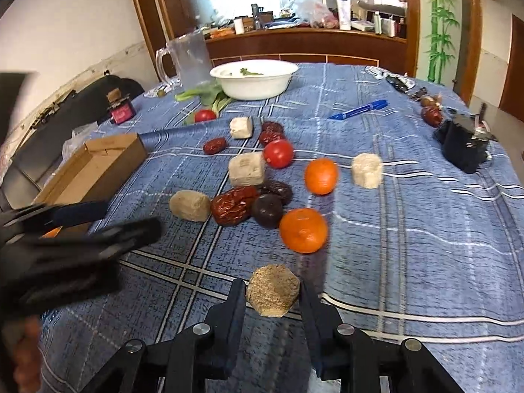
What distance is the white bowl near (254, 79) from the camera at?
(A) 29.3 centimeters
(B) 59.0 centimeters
(A)
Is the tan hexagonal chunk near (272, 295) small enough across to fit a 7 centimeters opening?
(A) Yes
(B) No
(A)
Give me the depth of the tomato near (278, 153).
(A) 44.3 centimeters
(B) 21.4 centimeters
(B)
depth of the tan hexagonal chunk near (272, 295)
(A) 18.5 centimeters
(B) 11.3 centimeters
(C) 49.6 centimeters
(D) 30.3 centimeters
(B)
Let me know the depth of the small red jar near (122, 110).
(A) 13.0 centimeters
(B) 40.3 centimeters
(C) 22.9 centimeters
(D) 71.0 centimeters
(B)
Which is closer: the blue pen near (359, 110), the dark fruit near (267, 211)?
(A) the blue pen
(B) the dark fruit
(B)
